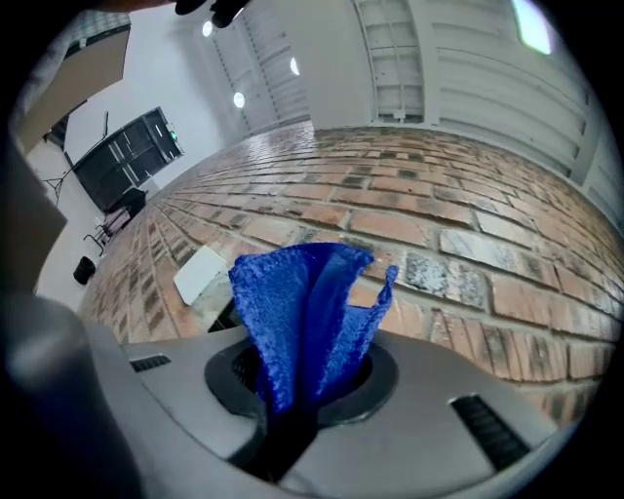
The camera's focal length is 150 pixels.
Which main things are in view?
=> Blue cloth, grey gripper, brick wall, dark door, ceiling lights.
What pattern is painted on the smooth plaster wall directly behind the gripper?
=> The wall behind the gripper is not smooth plaster but exposed brick.
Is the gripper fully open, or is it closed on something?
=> The gripper appears to be closed on a piece of fabric.
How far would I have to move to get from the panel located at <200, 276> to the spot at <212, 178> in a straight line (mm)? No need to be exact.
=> 783 mm
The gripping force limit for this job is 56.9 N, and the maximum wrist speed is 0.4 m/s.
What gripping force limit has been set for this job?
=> The gripping force limit for this job is 56.9 N.
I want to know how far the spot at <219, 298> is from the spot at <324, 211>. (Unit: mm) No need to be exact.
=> 201 mm
